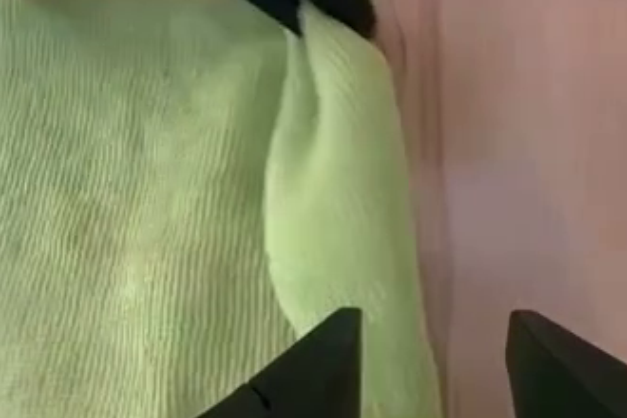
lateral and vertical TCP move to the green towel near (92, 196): 9.3cm left, then 0.7cm up
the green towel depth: 16.9cm
